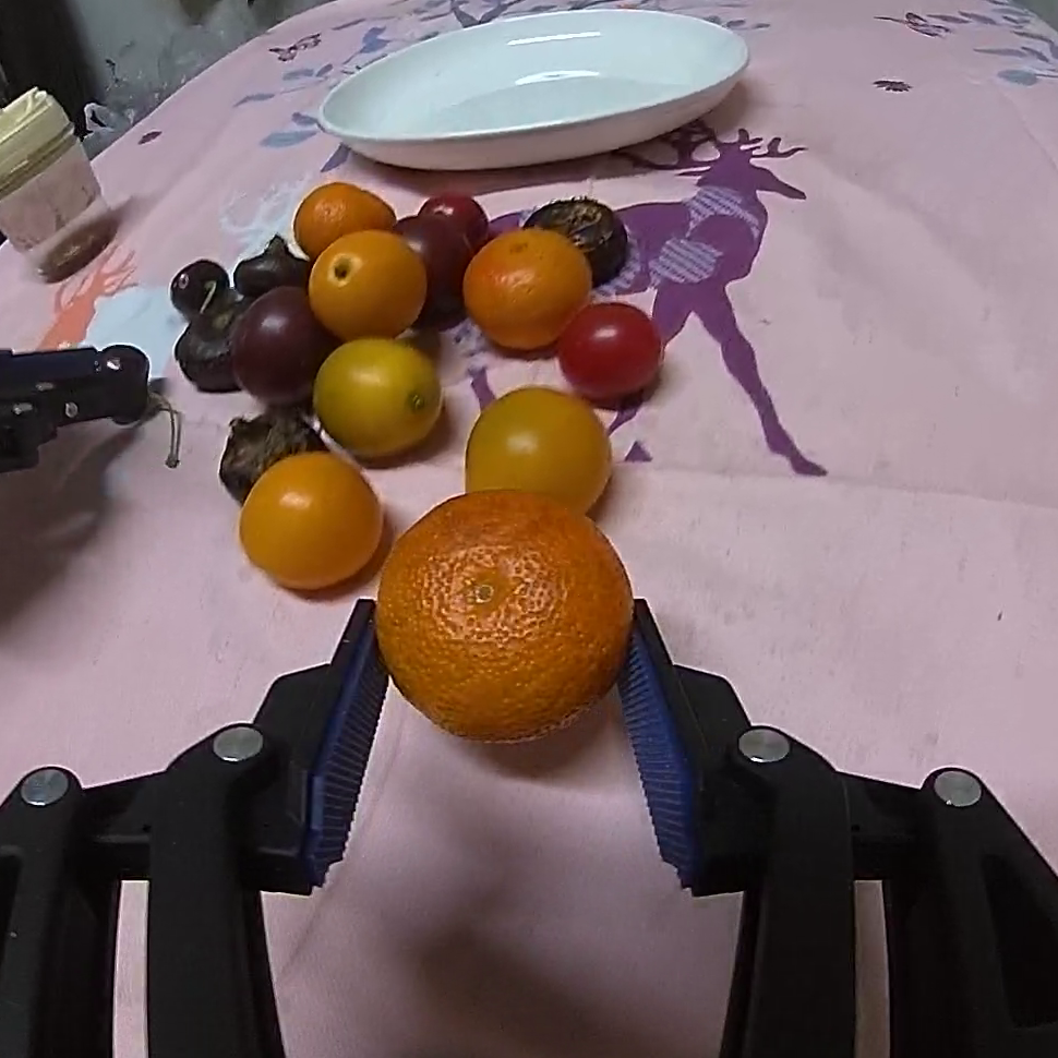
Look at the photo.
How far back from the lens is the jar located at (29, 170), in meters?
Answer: 0.319 meters.
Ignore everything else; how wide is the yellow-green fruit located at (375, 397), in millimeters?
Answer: 38 millimeters.
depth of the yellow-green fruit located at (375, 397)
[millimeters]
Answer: 186 millimeters.
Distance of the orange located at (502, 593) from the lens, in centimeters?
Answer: 10.1 centimeters.
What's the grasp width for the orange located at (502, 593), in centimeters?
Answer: 4.3 centimeters.
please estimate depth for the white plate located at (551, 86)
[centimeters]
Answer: 38.5 centimeters.
